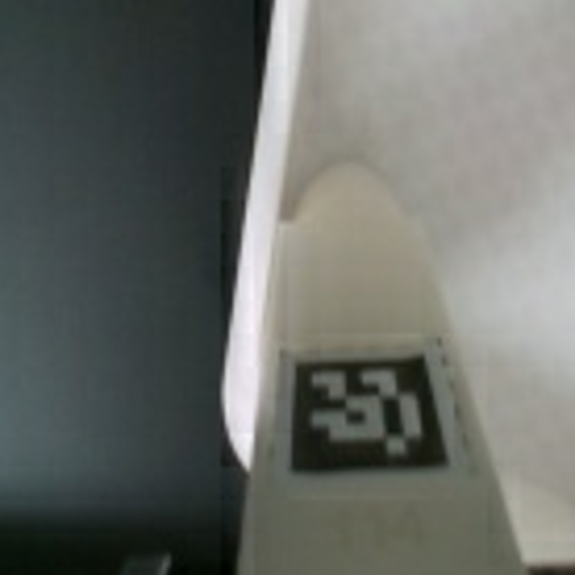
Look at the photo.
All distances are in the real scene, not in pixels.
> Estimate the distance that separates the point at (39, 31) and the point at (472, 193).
About 11.3 cm, straight-line.
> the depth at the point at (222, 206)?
That's 17.4 cm.
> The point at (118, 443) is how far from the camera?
Around 18.9 cm.
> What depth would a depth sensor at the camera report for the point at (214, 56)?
Roughly 16.7 cm.
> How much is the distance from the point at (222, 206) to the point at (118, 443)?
Roughly 5.0 cm in a straight line.
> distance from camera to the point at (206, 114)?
That's 17.0 cm.
